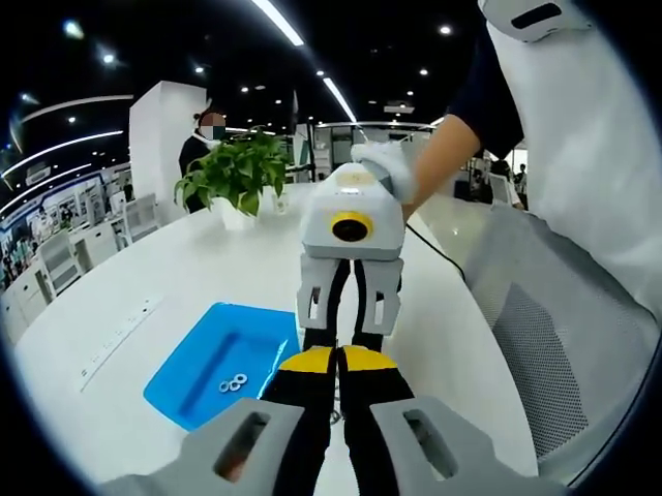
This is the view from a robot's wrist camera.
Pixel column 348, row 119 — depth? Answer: About 490.5 centimeters
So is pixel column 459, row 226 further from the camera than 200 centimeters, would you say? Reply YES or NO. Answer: YES
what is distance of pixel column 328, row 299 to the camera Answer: About 16.3 centimeters
